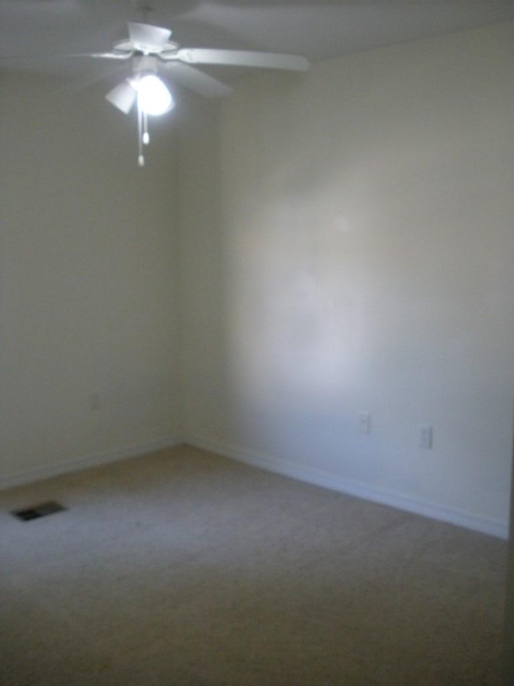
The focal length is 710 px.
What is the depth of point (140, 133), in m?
2.939
